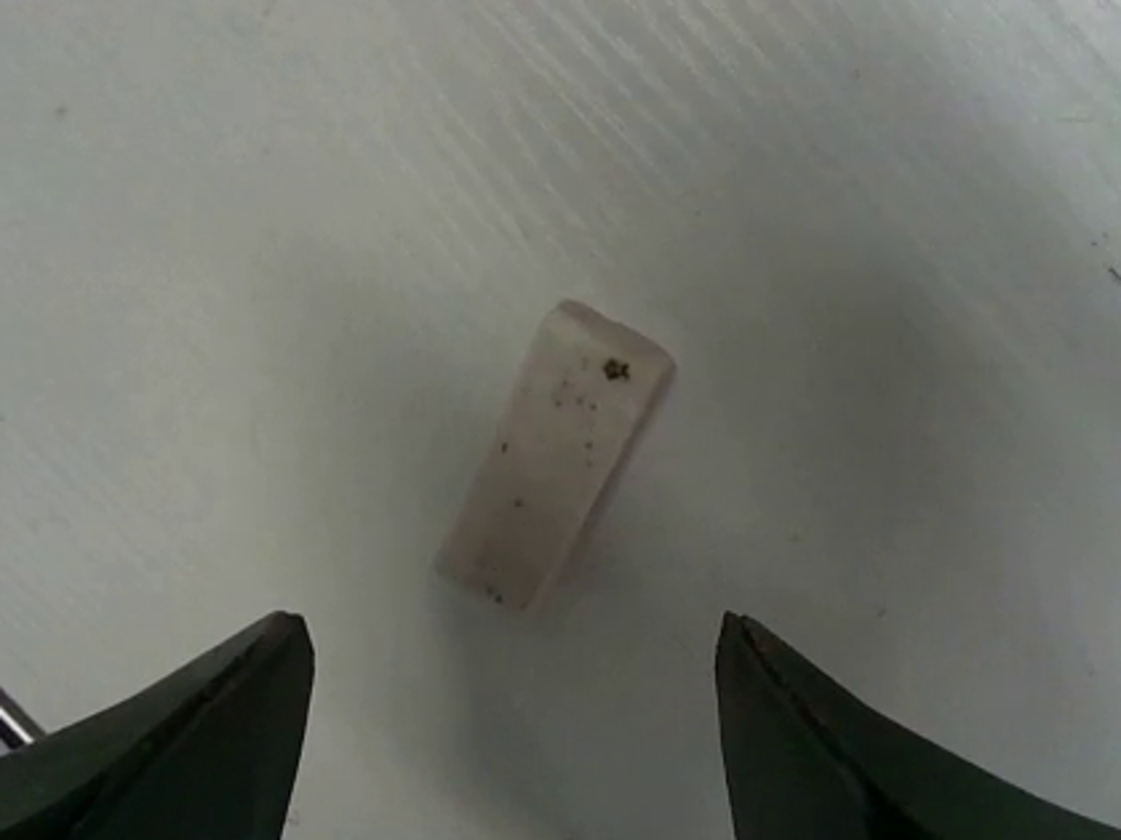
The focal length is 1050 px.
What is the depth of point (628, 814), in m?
0.212
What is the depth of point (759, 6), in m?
0.143
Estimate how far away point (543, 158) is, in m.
0.161
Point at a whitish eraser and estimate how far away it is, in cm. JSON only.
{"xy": [593, 380], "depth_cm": 16.2}
